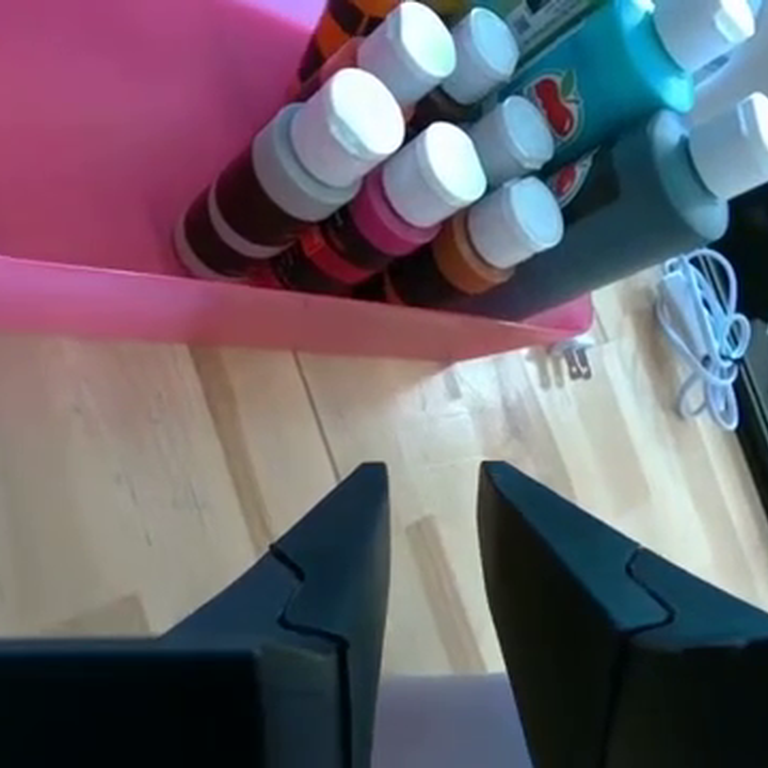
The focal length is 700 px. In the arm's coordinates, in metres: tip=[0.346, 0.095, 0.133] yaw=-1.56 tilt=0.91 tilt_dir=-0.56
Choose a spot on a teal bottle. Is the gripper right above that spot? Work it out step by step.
Teal bottle: pixel (611, 75)
Spot straight below the gripper: (151, 571)
Offset right in the picture ≈ 0.102 m
Offset up in the picture ≈ 0.165 m
Picture right, in the arm's axes = (cos(yaw), sin(yaw)) = (cos(-1.56), sin(-1.56)) = (0.011, -1.000)
Picture up, in the arm's axes = (-sin(yaw), cos(yaw)) = (1.000, 0.011)
Move = offset right × picture right + offset up × picture up = 0.102 × (0.011, -1.000) + 0.165 × (1.000, 0.011) = (0.166, -0.100) m
New position = tip + move = (0.346, 0.095) + (0.166, -0.100) = (0.512, -0.005) m
Distance to move = √(0.166² + (-0.100)²) = 0.194 m
Lined up (within 0.02 m)? 0.194 ≥ 0.02, so no
